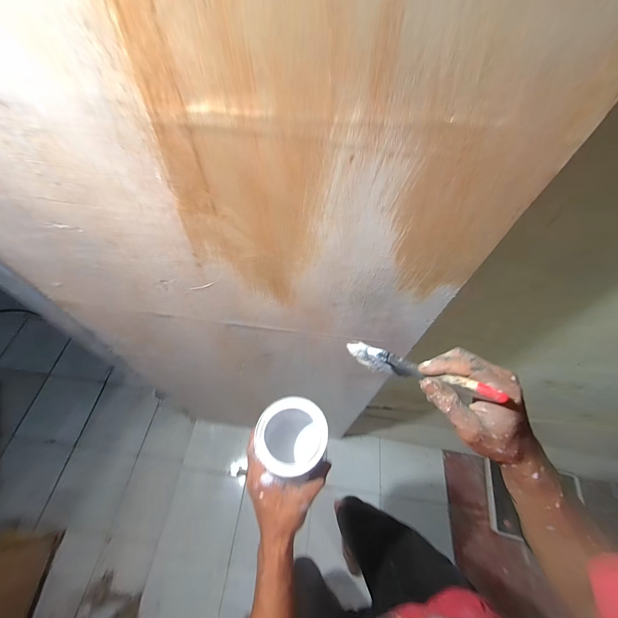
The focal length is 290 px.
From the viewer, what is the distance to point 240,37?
20.3cm

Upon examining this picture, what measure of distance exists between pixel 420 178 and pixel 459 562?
156.9cm

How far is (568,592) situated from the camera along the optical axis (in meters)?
0.322

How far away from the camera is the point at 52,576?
3.661 ft

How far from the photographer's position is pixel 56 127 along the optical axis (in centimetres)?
27.0

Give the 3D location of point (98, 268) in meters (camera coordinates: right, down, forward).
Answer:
(-0.328, -0.063, 0.454)

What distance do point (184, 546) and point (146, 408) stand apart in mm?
611

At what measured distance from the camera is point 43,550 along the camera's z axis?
1.109m

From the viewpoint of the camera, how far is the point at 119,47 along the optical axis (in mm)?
214

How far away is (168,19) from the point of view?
0.652ft

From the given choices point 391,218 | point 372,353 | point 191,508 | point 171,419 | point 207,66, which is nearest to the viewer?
point 207,66

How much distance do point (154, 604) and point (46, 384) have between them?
1.095 meters

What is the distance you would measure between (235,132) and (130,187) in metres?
0.144

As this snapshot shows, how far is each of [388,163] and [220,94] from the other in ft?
0.506

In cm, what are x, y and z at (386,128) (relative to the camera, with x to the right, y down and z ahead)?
(6.5, -15.2, 24.6)

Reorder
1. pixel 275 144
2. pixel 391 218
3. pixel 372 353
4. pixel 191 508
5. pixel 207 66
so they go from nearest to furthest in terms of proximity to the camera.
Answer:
1. pixel 207 66
2. pixel 275 144
3. pixel 391 218
4. pixel 372 353
5. pixel 191 508

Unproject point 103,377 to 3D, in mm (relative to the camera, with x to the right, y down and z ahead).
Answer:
(-1071, 359, 1518)

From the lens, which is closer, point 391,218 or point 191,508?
point 391,218

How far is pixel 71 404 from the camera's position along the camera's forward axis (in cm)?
143.7

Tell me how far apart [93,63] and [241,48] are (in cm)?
11.7

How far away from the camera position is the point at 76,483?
1285 millimetres

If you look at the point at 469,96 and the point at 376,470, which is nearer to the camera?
the point at 469,96

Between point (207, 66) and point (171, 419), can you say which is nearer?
point (207, 66)
